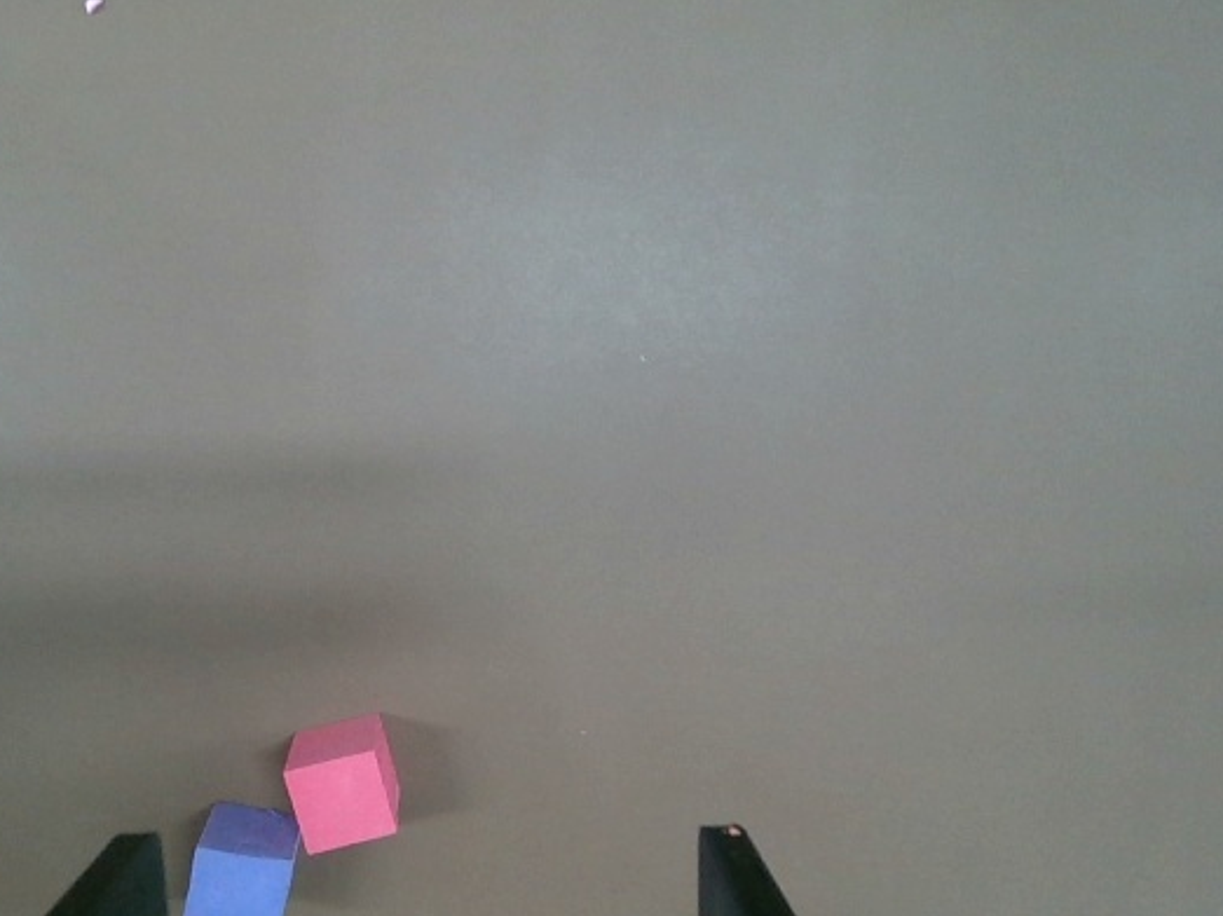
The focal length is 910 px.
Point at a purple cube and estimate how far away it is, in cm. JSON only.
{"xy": [242, 870], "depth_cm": 57.8}
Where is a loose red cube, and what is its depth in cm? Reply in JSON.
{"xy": [343, 785], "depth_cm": 56.8}
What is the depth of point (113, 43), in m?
0.539
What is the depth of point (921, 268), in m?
0.579
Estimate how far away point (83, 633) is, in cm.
60.3
